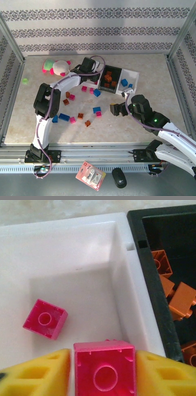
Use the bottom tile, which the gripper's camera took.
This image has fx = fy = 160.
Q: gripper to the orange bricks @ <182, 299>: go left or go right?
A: Right.
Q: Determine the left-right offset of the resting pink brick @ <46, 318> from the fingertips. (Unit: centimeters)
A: 5.7 centimeters left, more or less.
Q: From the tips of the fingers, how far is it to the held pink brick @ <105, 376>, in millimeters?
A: It measures 11 millimeters.
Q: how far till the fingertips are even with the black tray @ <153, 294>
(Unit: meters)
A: The black tray @ <153, 294>: 0.034 meters.
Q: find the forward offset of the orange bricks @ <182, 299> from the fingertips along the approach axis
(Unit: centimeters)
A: About 7.5 centimeters, forward only.
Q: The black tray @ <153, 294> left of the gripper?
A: Nope.
